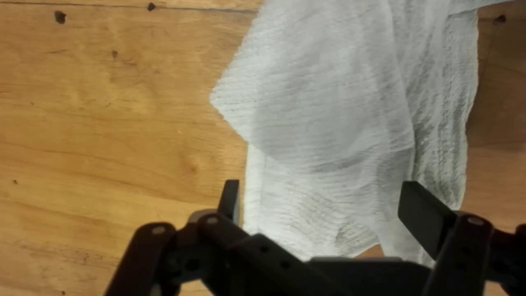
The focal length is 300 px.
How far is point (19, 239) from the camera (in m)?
0.333
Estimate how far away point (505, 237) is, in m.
0.113
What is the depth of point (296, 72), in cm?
17.6
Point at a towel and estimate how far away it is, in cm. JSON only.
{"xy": [346, 89], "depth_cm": 17.8}
